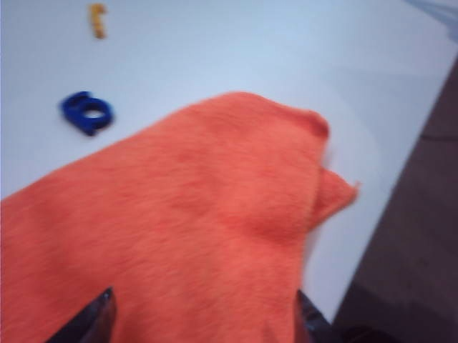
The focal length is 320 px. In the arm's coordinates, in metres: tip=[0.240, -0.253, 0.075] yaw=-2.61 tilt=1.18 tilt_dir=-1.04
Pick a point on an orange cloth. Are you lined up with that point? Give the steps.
Orange cloth: pixel (189, 216)
Going straight down, the gripper lands at: (208, 328)
Offset right in the picture ~ -0.011 m
Offset up in the picture ~ 0.045 m
Picture right, in the arm's axes = (cos(yaw), sin(yaw)) = (cos(-2.61), sin(-2.61)) = (-0.862, -0.507)
Picture up, in the arm's axes = (-sin(yaw), cos(yaw)) = (0.507, -0.862)
Move = offset right * picture right + offset up * picture up = -0.011 * (-0.862, -0.507) + 0.045 * (0.507, -0.862) = (0.032, -0.033) m
Target = tip + move = (0.240, -0.253) + (0.032, -0.033) = (0.272, -0.286) m
Length of the move = sqrt(0.032**2 + (-0.033)**2) = 0.046 m
Lined up (within 0.02 m)? 0.046 >= 0.02, so no
